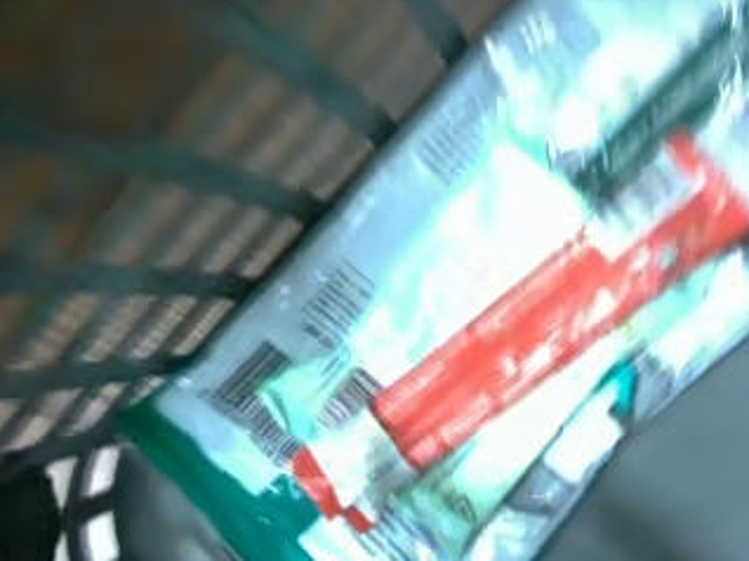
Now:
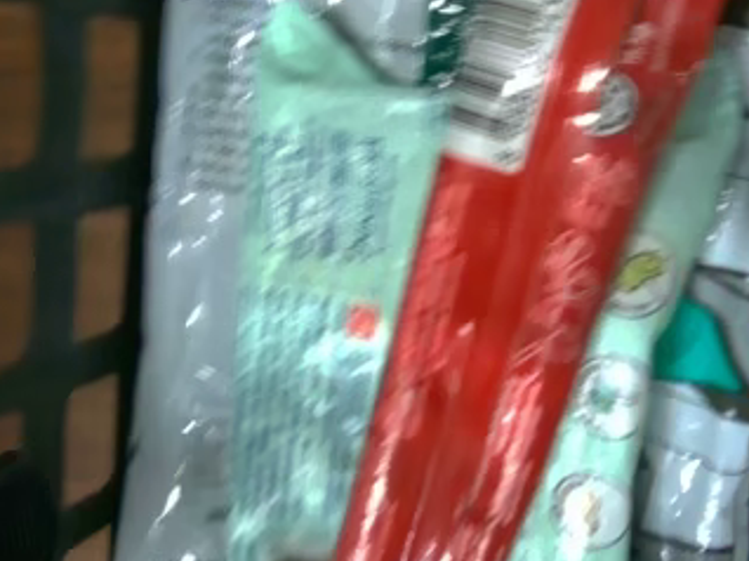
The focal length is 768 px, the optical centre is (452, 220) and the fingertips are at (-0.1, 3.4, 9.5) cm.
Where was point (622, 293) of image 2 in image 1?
[617, 333]
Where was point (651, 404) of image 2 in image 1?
[588, 395]
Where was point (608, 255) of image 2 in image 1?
[622, 314]
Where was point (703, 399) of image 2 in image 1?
[609, 407]
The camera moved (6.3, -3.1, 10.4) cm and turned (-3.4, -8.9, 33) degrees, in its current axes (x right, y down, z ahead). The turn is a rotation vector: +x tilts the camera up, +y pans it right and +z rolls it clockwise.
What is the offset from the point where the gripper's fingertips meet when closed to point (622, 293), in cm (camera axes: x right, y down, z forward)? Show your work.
Match in image 1: (617, 333)
Lens distortion: small
Corrected for the turn = (617, 333) rotated by (3.4, 8.9, -33) degrees = (764, 146)
Disparity in y = 146 - 293 = -147 px
Pixels from centre = 146 - 220 = -74 px
Depth = (focal length × move down - pixels from centre × move ahead) / disparity = (768 × (-3.1) - (-74) × 10.4) / (-147) = (-2380.8 - (-769.6)) / (-147) = -1611.2 / (-147) = 11.0 cm
Right of the camera = (x - centre x) × depth / focal length = (622 - 452) × 11.0 / 768 = 2.4 cm
Down from the camera = (y - centre y) × depth / focal length = (293 - 220) × 11.0 / 768 = 1.0 cm
Offset = (right, down, depth) - fingertips = (2.4, 1.0, 11.0) - (-0.1, 3.4, 9.5) = (2.5, -2.4, 1.5) cm
Between the fingers? no
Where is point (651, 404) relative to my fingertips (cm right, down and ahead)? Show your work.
Match in image 1: (588, 395)
Lens distortion: small
Corrected for the turn = (588, 395) rotated by (3.4, 8.9, -33) degrees = (772, 217)
Disparity in y = 217 - 404 = -187 px
Pixels from centre = 217 - 220 = -3 px
Depth = (focal length × move down - pixels from centre × move ahead) / disparity = (768 × (-3.1) - (-3) × 10.4) / (-187) = (-2380.8 - (-31.2)) / (-187) = -2349.6 / (-187) = 12.6 cm
Right of the camera = (x - centre x) × depth / focal length = (651 - 452) × 12.6 / 768 = 3.3 cm
Down from the camera = (y - centre y) × depth / focal length = (404 - 220) × 12.6 / 768 = 3.0 cm
Offset = (right, down, depth) - fingertips = (3.3, 3.0, 12.6) - (-0.1, 3.4, 9.5) = (3.4, -0.4, 3.1) cm
Between the fingers? no
